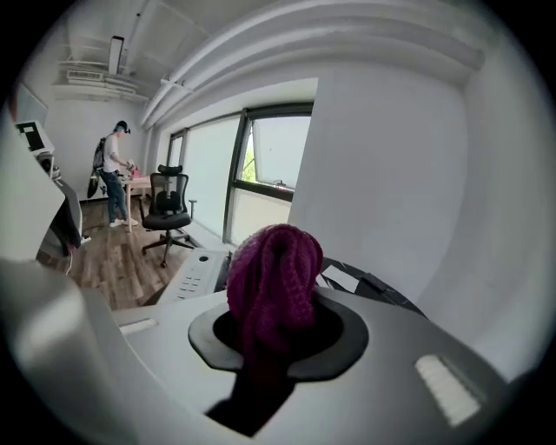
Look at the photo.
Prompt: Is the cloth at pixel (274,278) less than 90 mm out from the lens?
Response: Yes

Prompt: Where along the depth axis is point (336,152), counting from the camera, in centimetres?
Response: 67 cm

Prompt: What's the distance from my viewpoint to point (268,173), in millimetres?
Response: 1351 mm

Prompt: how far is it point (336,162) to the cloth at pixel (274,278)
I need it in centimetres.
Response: 78 cm

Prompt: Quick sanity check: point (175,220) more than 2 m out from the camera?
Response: No

